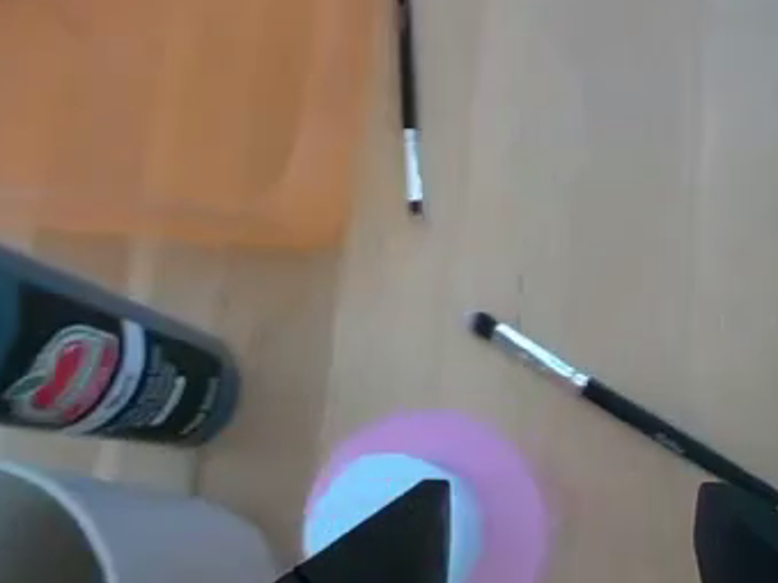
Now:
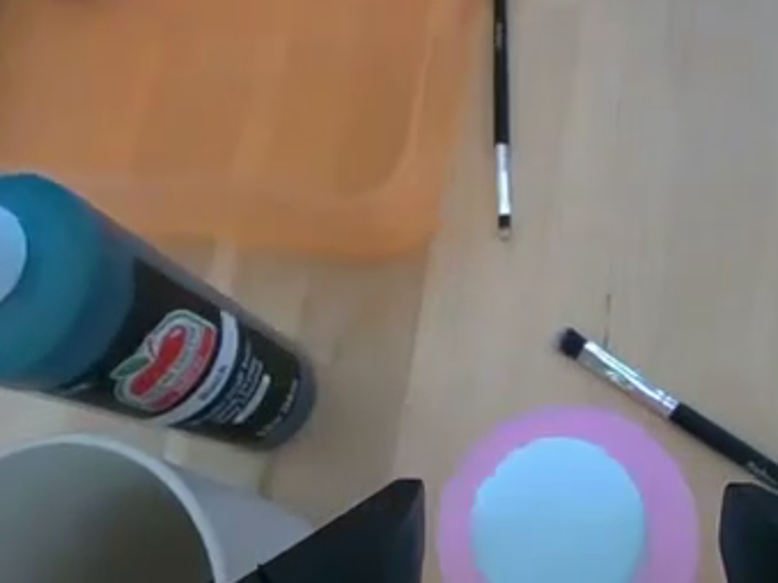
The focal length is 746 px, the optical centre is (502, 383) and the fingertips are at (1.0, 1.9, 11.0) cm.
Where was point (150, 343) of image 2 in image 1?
[43, 361]
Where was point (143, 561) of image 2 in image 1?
[48, 571]
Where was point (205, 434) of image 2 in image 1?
[126, 438]
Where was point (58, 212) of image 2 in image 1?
out of view
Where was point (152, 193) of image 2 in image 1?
[59, 202]
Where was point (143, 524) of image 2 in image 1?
[43, 538]
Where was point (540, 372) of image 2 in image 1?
[457, 353]
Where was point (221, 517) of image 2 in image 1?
[119, 526]
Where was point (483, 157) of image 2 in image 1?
[392, 141]
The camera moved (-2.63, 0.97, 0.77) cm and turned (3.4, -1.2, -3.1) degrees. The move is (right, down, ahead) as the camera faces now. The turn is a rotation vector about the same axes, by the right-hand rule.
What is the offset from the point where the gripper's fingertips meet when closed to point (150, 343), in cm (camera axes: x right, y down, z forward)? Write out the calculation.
Match in image 1: (43, 361)
Lens distortion: small
With the camera's turn undone = (43, 361) rotated by (-3.4, 1.2, 3.1) degrees = (65, 381)
Parallax in x = 65 - 150 = -85 px
Pixels from centre = 65 - 502 = -437 px
Depth = (focal length * move right - pixels from centre * move ahead) / parallax = (746 * (-2.63) - (-437) * 0.77) / (-85) = (-1961.98 - (-336.49)) / (-85) = -1625.49 / (-85) = 19.1 cm
Right of the camera = (x - centre x) * depth / focal length = (150 - 502) * 19.1 / 746 = -9.0 cm
Down from the camera = (y - centre y) * depth / focal length = (343 - 383) * 19.1 / 746 = -1.0 cm
From the fingertips = (right, down, depth) - fingertips = (-9.0, -1.0, 19.1) - (1.0, 1.9, 11.0) = (-10.0, -2.9, 8.1) cm
Between the fingers? no
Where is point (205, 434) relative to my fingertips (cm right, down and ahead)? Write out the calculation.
Match in image 1: (126, 438)
Lens distortion: small
With the camera's turn undone = (126, 438) rotated by (-3.4, 1.2, 3.1) degrees = (140, 462)
Parallax in x = 140 - 205 = -65 px
Pixels from centre = 140 - 502 = -362 px
Depth = (focal length * move right - pixels from centre * move ahead) / parallax = (746 * (-2.63) - (-362) * 0.77) / (-65) = (-1961.98 - (-278.74)) / (-65) = -1683.24 / (-65) = 25.9 cm
Right of the camera = (x - centre x) * depth / focal length = (205 - 502) * 25.9 / 746 = -10.3 cm
Down from the camera = (y - centre y) * depth / focal length = (434 - 383) * 25.9 / 746 = 1.8 cm
From the fingertips = (right, down, depth) - fingertips = (-10.3, 1.8, 25.9) - (1.0, 1.9, 11.0) = (-11.3, -0.1, 14.9) cm
Between the fingers? no
